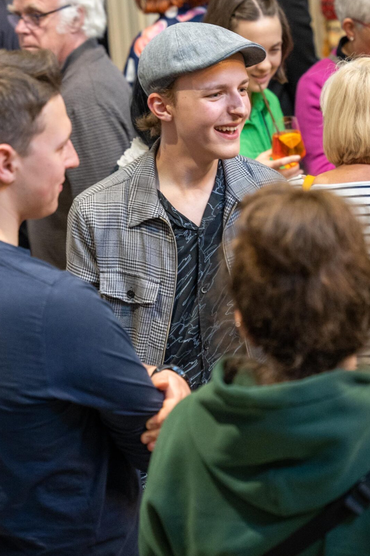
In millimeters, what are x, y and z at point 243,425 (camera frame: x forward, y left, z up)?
(1031, -69, -172)

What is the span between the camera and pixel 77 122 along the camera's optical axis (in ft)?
10.3

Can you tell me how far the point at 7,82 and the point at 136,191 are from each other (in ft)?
2.19

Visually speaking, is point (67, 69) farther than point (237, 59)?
Yes

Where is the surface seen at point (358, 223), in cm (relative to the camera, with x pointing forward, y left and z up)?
(110, -22, 7)

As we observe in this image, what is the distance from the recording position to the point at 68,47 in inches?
131

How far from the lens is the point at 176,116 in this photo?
6.47 feet

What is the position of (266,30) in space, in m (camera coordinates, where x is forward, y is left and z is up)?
(2.98, -0.28, 0.85)

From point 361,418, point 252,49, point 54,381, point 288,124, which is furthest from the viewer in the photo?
point 288,124

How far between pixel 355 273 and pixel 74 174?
219 centimetres

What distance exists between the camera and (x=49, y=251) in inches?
132

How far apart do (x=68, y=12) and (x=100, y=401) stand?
2272 millimetres

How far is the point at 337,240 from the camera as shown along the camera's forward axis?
3.49ft

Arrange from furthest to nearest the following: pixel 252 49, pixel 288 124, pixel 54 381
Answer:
pixel 288 124
pixel 252 49
pixel 54 381

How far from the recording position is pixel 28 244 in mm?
3758

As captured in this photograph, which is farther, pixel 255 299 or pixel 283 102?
pixel 283 102

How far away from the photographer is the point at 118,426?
1.43 meters

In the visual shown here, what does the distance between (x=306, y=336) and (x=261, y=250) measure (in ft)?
0.38

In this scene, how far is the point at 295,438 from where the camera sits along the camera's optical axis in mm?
1001

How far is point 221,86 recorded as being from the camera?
6.41ft

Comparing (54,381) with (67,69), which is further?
(67,69)

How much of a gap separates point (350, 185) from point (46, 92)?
93 centimetres

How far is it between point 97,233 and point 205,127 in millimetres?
338
